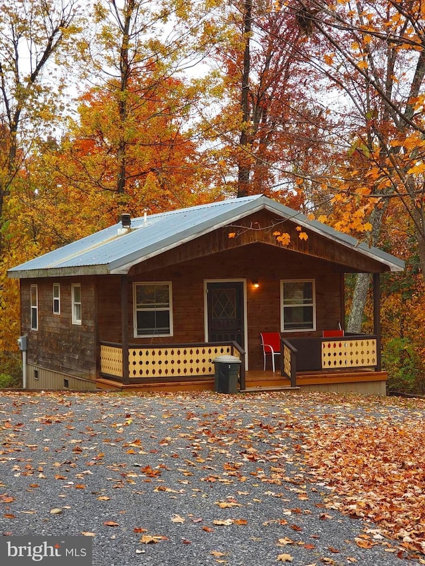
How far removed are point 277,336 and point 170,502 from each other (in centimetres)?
1215

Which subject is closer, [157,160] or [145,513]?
[145,513]

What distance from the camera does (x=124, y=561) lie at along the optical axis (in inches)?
235

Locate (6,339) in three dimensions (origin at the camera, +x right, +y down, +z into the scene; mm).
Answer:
(-8009, 2200, 28188)

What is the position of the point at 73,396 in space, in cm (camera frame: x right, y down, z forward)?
(-289, 236, 1505)

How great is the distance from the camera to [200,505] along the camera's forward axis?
7516 millimetres

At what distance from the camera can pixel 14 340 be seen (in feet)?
93.1

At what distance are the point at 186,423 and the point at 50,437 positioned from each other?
2255 millimetres

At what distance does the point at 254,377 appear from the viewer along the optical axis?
57.9 ft

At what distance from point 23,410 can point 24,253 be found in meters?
17.6

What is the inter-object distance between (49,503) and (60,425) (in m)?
3.90

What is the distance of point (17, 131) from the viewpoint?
90.7 ft

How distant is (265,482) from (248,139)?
2340 cm

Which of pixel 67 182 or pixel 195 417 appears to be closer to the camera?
pixel 195 417

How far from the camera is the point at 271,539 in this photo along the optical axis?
6668 mm

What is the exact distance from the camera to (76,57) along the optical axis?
1045 inches

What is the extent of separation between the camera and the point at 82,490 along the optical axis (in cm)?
771

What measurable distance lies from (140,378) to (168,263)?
2762mm

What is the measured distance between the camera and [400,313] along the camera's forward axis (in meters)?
27.5

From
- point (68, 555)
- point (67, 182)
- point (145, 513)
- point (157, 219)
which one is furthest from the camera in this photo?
point (67, 182)

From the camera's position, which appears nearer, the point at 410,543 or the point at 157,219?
the point at 410,543

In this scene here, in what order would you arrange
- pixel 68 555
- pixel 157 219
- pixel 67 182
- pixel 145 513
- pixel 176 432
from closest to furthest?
pixel 68 555 → pixel 145 513 → pixel 176 432 → pixel 157 219 → pixel 67 182

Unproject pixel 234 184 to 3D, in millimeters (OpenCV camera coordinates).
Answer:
(912, -4183, 30578)
